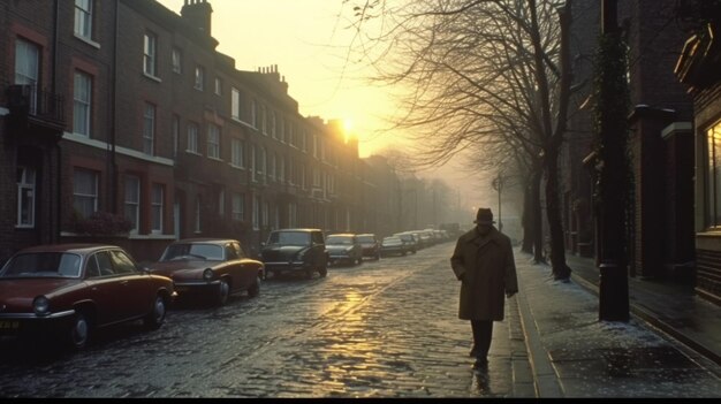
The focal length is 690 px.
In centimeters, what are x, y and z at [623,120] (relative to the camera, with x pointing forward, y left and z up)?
(1072, -411, 128)

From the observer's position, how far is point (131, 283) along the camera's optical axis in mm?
11078

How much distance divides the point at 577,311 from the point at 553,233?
24.4ft

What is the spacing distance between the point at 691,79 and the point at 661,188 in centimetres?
572

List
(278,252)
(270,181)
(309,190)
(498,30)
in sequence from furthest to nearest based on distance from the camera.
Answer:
1. (309,190)
2. (270,181)
3. (278,252)
4. (498,30)

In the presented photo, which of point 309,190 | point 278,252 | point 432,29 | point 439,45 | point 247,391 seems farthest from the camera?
point 309,190

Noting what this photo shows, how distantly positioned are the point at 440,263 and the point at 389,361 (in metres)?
27.4

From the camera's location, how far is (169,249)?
16938 millimetres

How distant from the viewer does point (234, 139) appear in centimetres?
3662

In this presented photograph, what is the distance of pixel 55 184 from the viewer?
19.7m

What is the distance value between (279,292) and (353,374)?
37.6ft

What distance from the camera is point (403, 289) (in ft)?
64.5

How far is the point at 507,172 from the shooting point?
54.6m

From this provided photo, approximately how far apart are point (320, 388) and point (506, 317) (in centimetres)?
739

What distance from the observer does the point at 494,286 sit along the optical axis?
7.87m

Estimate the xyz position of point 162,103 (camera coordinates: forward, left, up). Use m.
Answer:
(27.00, 7.77, 3.90)

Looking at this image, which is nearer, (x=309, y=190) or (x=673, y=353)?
(x=673, y=353)

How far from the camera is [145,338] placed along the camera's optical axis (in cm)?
1077

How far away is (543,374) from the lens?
24.3 feet

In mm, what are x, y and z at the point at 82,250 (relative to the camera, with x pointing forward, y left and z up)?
(10508, 4259, -741)

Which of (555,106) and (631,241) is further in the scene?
(555,106)

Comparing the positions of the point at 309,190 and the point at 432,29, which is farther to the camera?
the point at 309,190

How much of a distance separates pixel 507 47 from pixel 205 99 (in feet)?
57.1
